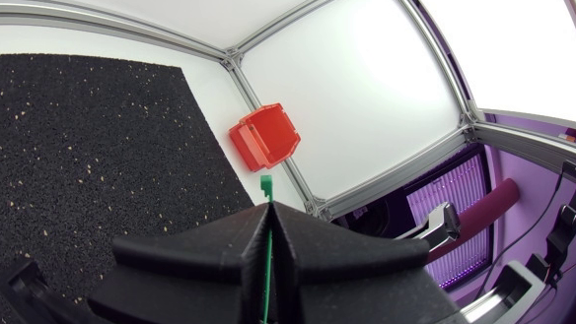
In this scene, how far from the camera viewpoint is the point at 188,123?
0.421 metres

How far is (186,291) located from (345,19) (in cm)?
90.7

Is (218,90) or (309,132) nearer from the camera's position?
(218,90)

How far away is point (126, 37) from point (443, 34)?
38.55 inches

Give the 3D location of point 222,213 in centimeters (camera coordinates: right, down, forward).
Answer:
(-12.0, 9.7, 39.6)

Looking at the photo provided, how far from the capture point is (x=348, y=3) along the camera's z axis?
68.2 cm

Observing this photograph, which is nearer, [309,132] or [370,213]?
[309,132]

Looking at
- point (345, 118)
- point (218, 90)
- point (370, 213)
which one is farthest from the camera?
point (370, 213)

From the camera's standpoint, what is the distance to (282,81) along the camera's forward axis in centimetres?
81.4

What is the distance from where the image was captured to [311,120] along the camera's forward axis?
2.727 feet

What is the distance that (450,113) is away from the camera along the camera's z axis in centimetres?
70.9

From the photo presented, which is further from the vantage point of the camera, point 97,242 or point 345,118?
point 345,118

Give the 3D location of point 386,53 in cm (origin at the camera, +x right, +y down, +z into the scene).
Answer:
(37.6, -39.6, 70.9)

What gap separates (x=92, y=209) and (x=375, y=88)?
85.8 centimetres

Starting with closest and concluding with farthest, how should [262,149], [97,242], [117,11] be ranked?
[97,242]
[117,11]
[262,149]

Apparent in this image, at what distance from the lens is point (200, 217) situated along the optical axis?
342 millimetres

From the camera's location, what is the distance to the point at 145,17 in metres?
0.357

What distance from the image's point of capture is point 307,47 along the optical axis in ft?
2.502

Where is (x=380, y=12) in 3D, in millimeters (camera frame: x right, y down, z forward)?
(371, -565, 667)

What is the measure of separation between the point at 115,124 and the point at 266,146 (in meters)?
0.541

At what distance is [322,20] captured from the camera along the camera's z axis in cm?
72.2

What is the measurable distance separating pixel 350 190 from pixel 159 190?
0.712 meters

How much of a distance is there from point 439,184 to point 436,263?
1.176 m
